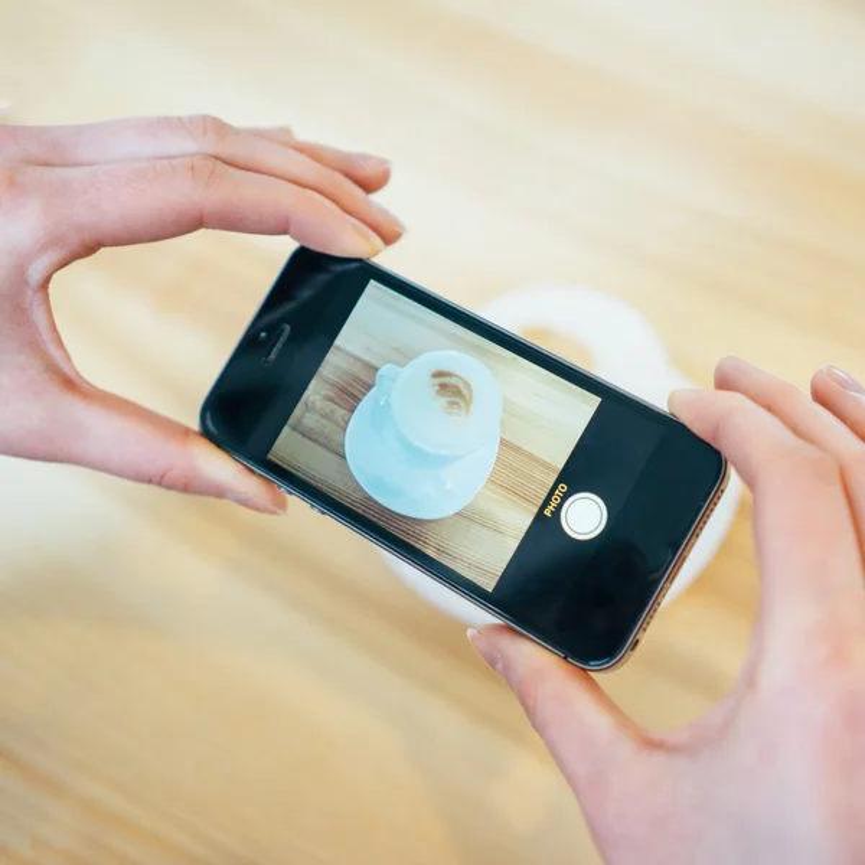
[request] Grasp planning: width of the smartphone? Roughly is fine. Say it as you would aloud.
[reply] six centimetres
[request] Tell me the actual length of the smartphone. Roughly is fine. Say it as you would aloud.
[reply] twelve centimetres
